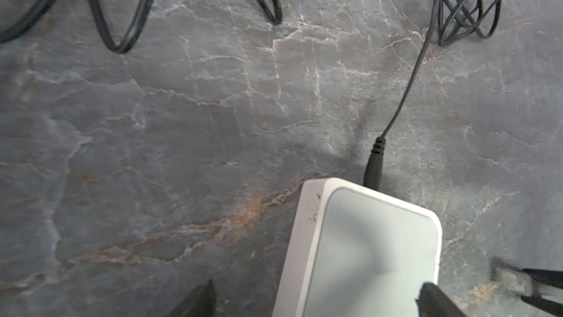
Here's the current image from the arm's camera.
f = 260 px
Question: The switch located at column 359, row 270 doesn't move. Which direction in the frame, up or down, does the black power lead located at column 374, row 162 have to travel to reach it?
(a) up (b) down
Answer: (b)

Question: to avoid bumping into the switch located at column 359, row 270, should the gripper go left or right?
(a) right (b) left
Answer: (b)

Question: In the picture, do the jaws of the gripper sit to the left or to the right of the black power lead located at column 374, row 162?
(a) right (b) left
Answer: (b)

